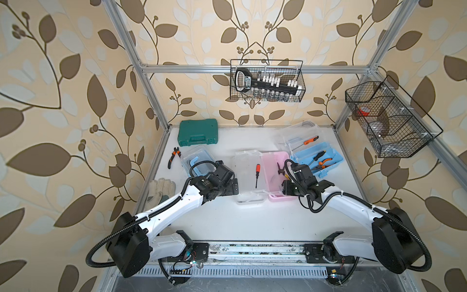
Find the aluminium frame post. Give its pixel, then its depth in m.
(132, 46), 0.858 m
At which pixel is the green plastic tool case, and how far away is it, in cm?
(192, 132), 115.8 cm
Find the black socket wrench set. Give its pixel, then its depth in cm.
(266, 87), 86.7 cm
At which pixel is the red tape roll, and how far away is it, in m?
(364, 111), 0.820 m
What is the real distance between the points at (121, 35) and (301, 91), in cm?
85.6
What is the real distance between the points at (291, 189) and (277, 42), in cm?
68.3
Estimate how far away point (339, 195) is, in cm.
56.3
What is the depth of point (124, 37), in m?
0.81
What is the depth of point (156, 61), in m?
0.93
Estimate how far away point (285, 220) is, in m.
0.85
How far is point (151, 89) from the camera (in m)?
1.03
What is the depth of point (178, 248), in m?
0.62
